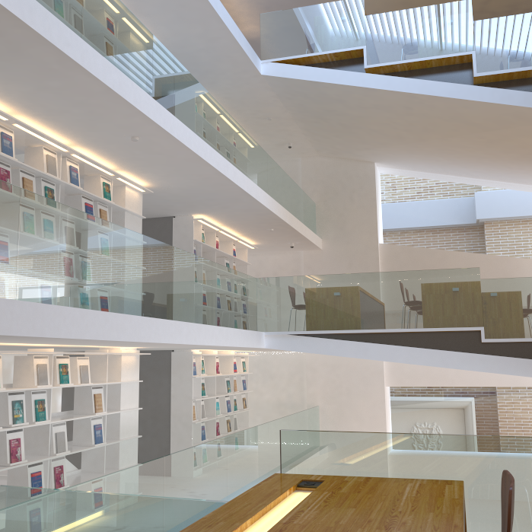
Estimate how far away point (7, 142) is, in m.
6.119
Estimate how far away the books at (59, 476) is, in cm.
659.9
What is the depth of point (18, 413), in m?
6.039
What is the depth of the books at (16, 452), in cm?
599.0
